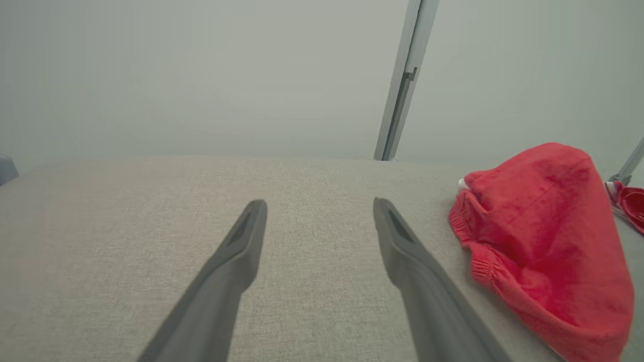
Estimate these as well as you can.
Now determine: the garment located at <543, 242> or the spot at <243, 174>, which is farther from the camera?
The spot at <243, 174>

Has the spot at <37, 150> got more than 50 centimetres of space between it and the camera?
Yep

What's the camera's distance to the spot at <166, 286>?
20.5 centimetres

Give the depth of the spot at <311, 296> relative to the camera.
21.1 centimetres

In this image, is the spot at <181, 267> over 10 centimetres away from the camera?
Yep

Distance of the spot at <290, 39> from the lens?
60.3 centimetres

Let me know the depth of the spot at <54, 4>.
49.2 centimetres

